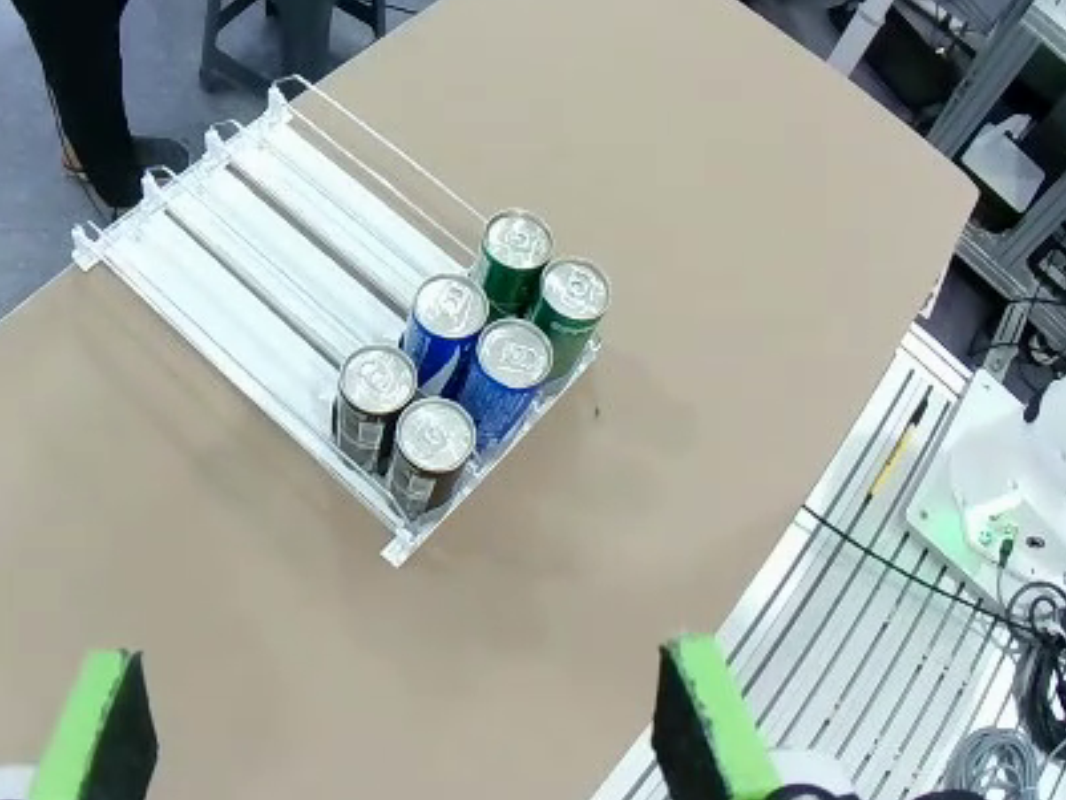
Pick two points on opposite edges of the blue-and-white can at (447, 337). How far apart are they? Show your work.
Real size ≈ 4.8 cm
Endpoints: (406, 323), (474, 346)
Size in pixels = √((474 - 406)² + (346 - 323)²) = 72 px
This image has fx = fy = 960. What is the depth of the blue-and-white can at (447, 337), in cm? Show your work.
Distance from the camera = focal length × real size / size in pixels = 960 × 4.8 / 72 = 64.0 cm
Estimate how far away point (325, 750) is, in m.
0.633
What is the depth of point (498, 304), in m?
0.706
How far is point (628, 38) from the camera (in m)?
0.982
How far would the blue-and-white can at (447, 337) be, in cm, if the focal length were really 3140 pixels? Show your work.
Distance from the camera = focal length × real size / size in pixels = 3140 × 4.8 / 72 = 209.3 cm
